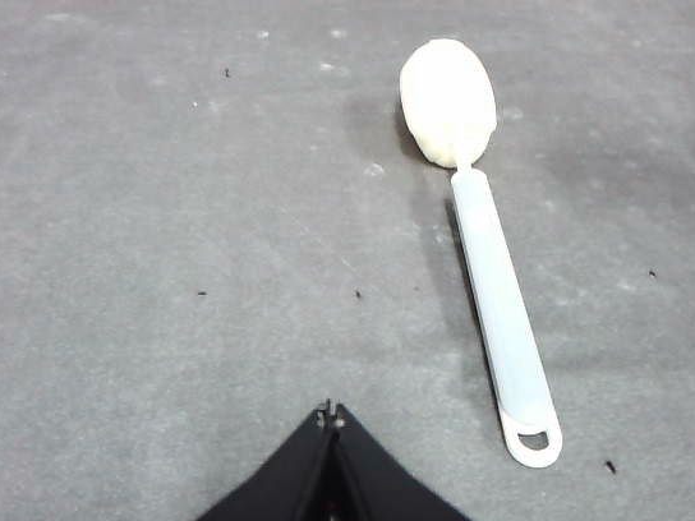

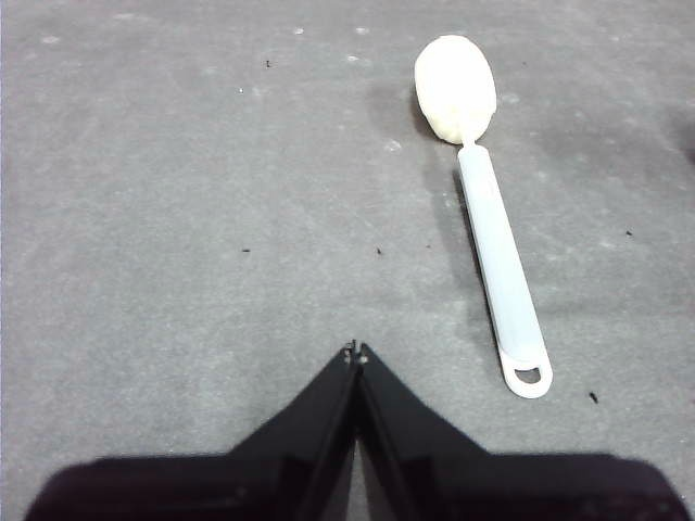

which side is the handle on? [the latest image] Right.
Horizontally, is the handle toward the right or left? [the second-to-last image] Right.
